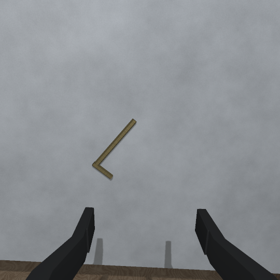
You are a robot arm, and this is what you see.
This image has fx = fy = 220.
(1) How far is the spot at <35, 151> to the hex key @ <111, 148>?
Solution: 8.4cm
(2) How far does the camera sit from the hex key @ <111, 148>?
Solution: 25.0cm
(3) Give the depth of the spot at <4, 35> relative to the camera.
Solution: 21.1cm
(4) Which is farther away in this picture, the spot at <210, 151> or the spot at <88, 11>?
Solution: the spot at <210, 151>
